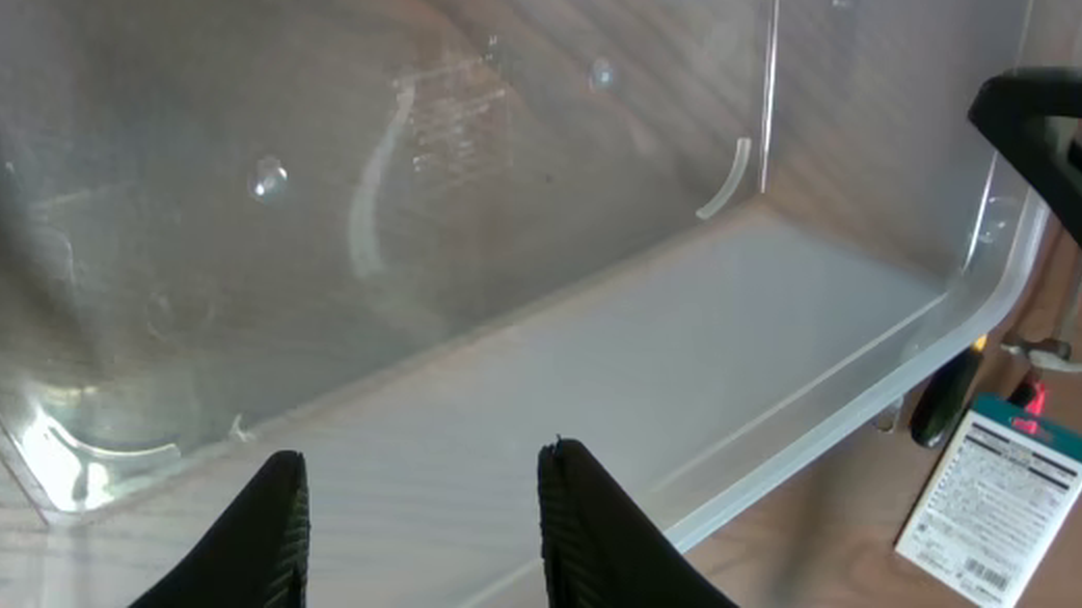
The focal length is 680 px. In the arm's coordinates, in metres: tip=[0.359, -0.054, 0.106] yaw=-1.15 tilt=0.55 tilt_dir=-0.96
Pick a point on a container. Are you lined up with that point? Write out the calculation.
Container: at (393, 169)
Spot straight below the gripper: (234, 227)
Gap right in the image ≈ 0.050 m
Gap up in the image ≈ 0.011 m
Image right, in the arm's axes = (cos(yaw), sin(yaw)) = (cos(-1.15), sin(-1.15)) = (0.408, -0.913)
Image up, in the arm's axes = (-sin(yaw), cos(yaw)) = (0.913, 0.408)
Move = gap right · image right + gap up · image up = 0.050 · (0.408, -0.913) + 0.011 · (0.913, 0.408) = (0.030, -0.041) m
Goal = tip + move = (0.359, -0.054) + (0.030, -0.041) = (0.389, -0.095) m
Distance to move = √(0.030² + (-0.041)²) = 0.051 m
Lined up (within 0.02 m)? 0.051 ≥ 0.02, so no
